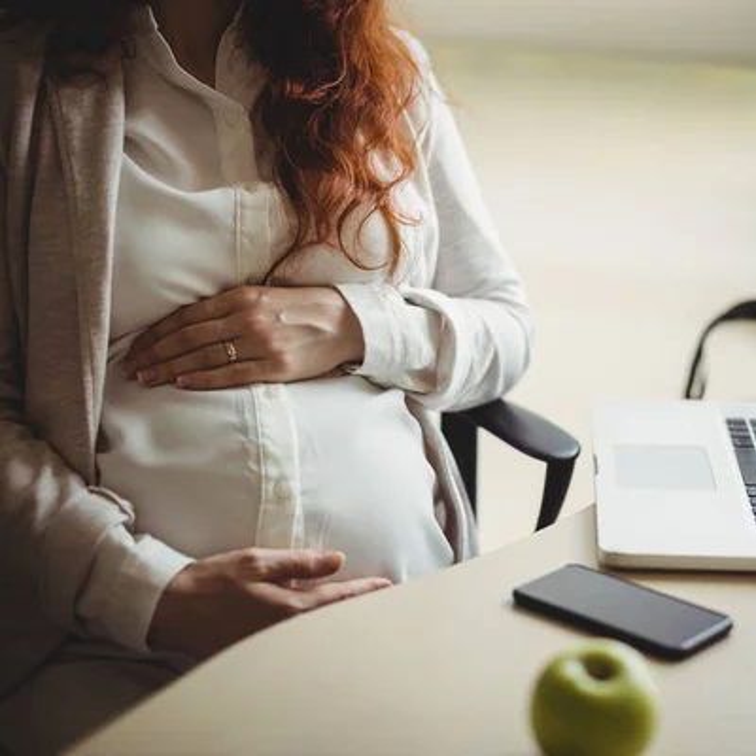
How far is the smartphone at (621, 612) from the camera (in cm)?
109.0
